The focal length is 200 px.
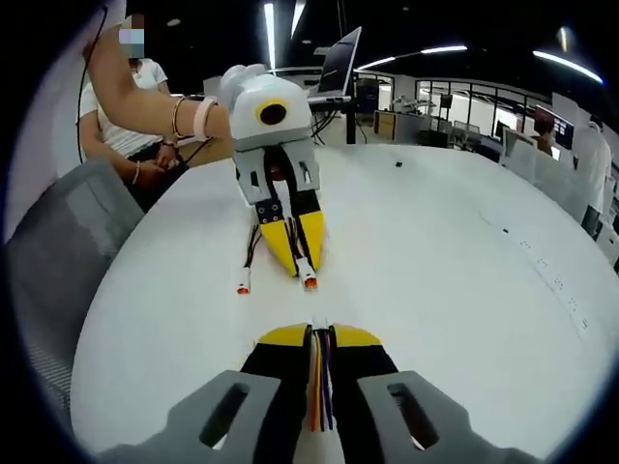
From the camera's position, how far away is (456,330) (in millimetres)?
117

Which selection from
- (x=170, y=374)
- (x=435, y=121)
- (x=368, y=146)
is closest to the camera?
(x=170, y=374)

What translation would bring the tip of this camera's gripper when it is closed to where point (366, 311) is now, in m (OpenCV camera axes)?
(0.027, 0.003, 0.015)

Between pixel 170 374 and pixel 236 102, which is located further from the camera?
pixel 236 102

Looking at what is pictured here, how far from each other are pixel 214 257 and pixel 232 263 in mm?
27

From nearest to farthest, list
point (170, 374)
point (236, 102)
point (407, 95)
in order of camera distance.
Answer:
1. point (170, 374)
2. point (236, 102)
3. point (407, 95)

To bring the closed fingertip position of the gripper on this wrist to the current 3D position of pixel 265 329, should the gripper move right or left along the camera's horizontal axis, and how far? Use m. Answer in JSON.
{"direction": "left", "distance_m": 0.047}

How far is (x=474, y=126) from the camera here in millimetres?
3354

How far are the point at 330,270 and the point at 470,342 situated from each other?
138 millimetres

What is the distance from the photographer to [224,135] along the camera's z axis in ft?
0.708

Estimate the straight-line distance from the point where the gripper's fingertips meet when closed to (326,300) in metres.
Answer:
0.026

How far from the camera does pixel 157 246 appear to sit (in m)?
0.212

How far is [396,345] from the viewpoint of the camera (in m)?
0.117

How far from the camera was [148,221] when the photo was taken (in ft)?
0.882

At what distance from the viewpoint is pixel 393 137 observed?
4294 millimetres

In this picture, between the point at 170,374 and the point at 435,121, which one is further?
the point at 435,121

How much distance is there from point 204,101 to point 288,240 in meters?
0.221

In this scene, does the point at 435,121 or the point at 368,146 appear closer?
the point at 368,146

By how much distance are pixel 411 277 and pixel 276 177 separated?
17.2 centimetres

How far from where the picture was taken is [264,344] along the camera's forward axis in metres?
0.082

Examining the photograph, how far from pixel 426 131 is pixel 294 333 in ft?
17.681

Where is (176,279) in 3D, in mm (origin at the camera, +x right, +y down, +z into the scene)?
(-141, 47, 169)

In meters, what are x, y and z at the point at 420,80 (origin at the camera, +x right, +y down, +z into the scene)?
(3.265, -4.789, 4.375)

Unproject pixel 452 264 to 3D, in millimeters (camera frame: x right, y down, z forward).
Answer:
(140, 31, 174)

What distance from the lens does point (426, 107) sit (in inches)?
162.43

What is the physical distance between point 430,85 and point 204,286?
7.056 m

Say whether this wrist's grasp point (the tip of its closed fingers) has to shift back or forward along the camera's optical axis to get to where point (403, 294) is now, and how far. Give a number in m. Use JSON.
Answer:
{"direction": "forward", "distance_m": 0.025}
